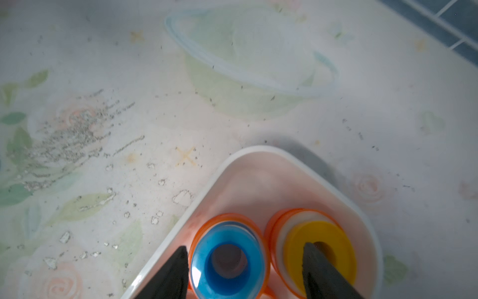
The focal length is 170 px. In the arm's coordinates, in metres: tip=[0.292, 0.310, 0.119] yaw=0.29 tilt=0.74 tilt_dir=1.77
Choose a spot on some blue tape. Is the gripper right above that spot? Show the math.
Blue tape: at (224, 233)
Spot straight below the gripper: (237, 236)
Offset right in the image ≈ -0.011 m
Offset up in the image ≈ 0.002 m
Image right, in the arm's axes = (cos(yaw), sin(yaw)) = (cos(0.29), sin(0.29)) = (0.958, 0.286)
Image up, in the arm's axes = (-sin(yaw), cos(yaw)) = (-0.286, 0.958)
Move = offset right × image right + offset up × image up = -0.011 × (0.958, 0.286) + 0.002 × (-0.286, 0.958) = (-0.011, -0.001) m
Target = tip + move = (0.292, 0.310) + (-0.011, -0.001) = (0.281, 0.309) m
Distance to move = √((-0.011)² + (-0.001)²) = 0.011 m
Lined up (within 0.02 m)? 0.011 < 0.02, so yes
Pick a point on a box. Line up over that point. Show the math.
Box: at (258, 152)
Spot straight below the gripper: (237, 236)
Offset right in the image ≈ 0.018 m
Offset up in the image ≈ 0.068 m
Image right, in the arm's axes = (cos(yaw), sin(yaw)) = (cos(0.29), sin(0.29)) = (0.958, 0.286)
Image up, in the arm's axes = (-sin(yaw), cos(yaw)) = (-0.286, 0.958)
Move = offset right × image right + offset up × image up = 0.018 × (0.958, 0.286) + 0.068 × (-0.286, 0.958) = (-0.002, 0.070) m
Target = tip + move = (0.292, 0.310) + (-0.002, 0.070) = (0.290, 0.380) m
Distance to move = √((-0.002)² + 0.070²) = 0.070 m
Lined up before moving (within 0.02 m)? 0.070 ≥ 0.02, so no
